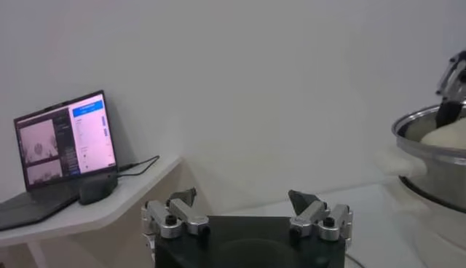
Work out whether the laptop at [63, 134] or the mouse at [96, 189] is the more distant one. It's the laptop.
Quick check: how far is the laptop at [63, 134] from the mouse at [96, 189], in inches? approx 14.6 inches
